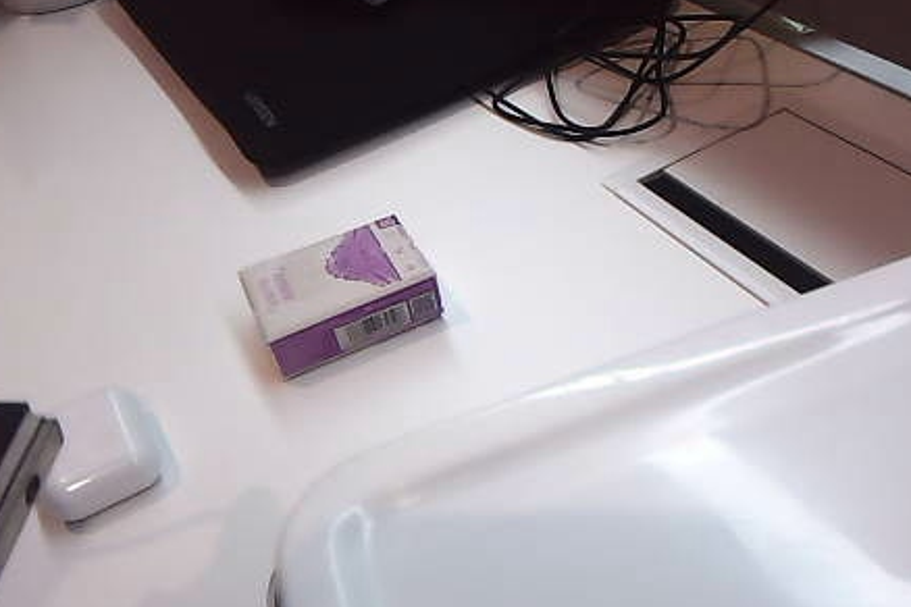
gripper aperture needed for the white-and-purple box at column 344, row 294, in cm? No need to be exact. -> I'd estimate 7 centimeters.
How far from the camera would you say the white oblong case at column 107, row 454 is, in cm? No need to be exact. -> Approximately 36 centimeters.
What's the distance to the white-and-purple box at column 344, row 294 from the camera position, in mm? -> Estimated at 396 millimeters.
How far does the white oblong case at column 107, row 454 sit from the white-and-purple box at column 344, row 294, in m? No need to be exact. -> Estimated: 0.11 meters.
